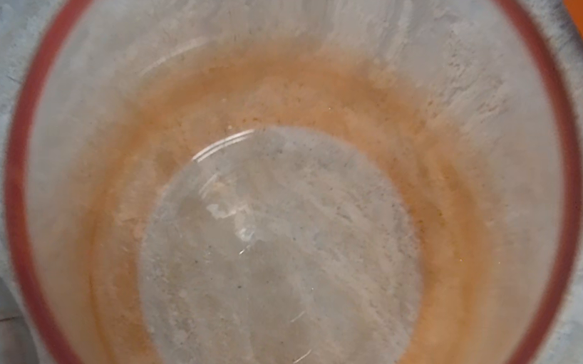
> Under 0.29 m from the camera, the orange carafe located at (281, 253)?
Yes.
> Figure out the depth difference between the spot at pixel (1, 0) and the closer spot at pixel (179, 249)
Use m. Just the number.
0.025
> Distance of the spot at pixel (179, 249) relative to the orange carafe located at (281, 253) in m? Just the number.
0.032
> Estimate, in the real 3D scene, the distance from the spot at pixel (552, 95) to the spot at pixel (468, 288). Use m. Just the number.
0.064
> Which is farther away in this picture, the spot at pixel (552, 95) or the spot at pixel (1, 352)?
spot at pixel (552, 95)
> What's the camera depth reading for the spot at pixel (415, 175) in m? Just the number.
0.157
